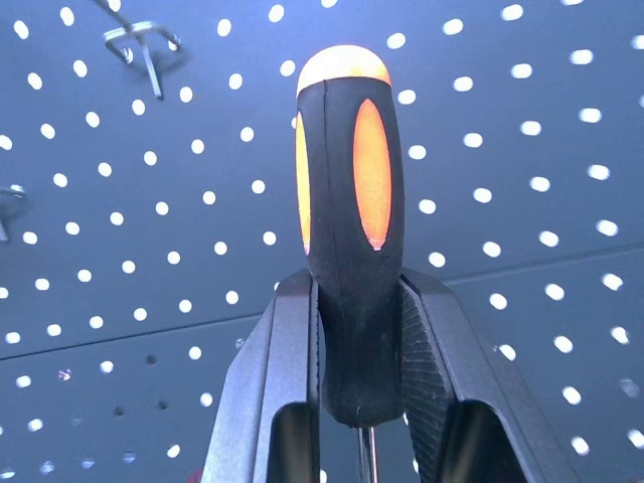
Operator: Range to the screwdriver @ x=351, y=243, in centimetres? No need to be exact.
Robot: ~8 centimetres
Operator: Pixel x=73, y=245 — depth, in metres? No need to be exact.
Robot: ~0.19 metres
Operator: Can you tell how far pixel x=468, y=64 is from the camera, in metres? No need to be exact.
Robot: ~0.17 metres
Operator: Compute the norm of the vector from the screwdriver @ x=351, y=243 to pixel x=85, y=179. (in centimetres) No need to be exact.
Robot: ~17 centimetres
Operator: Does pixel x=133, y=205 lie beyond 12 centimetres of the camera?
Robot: yes
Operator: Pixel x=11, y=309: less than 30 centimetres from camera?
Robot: yes
